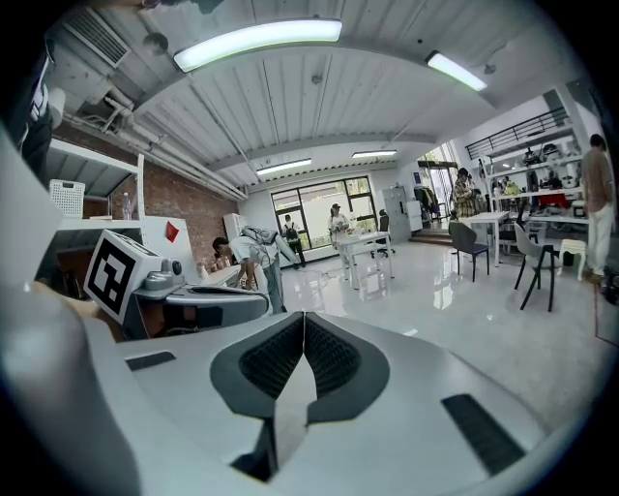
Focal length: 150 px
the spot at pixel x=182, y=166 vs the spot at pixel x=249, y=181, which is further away the spot at pixel x=249, y=181
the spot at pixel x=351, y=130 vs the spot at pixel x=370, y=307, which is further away the spot at pixel x=351, y=130
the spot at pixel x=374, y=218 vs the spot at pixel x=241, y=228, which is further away the spot at pixel x=374, y=218
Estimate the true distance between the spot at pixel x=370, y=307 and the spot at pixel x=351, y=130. 3.16 meters
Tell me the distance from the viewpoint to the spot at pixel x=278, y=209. 4.37 meters
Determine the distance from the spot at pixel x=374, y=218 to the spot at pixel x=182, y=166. 4.94 meters
